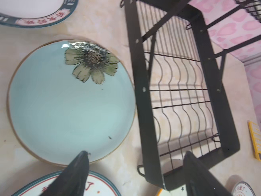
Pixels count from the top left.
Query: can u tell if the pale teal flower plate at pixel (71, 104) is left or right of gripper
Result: left
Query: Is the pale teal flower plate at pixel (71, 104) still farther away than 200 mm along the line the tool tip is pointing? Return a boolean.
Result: false
